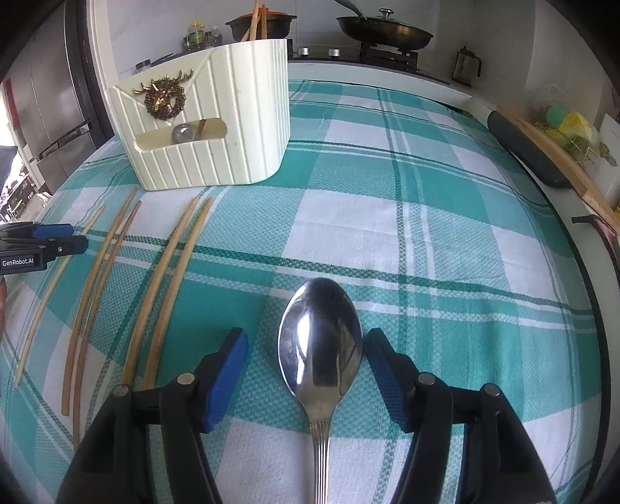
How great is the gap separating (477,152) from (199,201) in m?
0.388

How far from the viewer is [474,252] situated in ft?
0.504

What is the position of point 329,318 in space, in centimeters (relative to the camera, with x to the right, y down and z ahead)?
(1.1, 2.4, 11.0)

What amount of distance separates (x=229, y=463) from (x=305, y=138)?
11.95 inches

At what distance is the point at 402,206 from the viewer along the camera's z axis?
7.14 inches

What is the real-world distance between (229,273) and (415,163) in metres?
0.219

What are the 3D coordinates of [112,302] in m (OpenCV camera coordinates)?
(-0.141, 0.025, 0.130)

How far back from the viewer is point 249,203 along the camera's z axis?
18.3 centimetres

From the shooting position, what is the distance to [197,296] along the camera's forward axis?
136 mm

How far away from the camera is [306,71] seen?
0.420 m

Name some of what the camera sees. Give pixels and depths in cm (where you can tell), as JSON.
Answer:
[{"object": "steel spoon", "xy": [319, 341], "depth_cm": 10.6}, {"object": "frying pan", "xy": [383, 28]}]

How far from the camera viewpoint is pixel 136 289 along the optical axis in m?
0.138

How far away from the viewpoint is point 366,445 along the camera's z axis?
0.088 metres

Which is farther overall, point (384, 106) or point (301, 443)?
point (384, 106)

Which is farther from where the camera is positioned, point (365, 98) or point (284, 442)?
point (365, 98)

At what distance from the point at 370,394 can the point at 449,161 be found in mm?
279

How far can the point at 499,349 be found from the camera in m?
0.108

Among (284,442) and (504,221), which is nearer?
(284,442)
